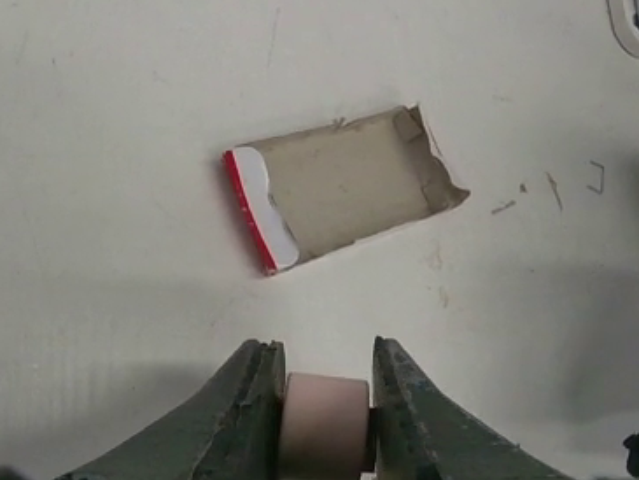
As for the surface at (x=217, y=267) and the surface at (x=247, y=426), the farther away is the surface at (x=217, y=267).
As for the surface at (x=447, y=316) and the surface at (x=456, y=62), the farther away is the surface at (x=456, y=62).
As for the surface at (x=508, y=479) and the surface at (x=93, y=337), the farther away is the surface at (x=93, y=337).
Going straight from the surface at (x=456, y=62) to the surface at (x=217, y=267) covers 12.8 cm.
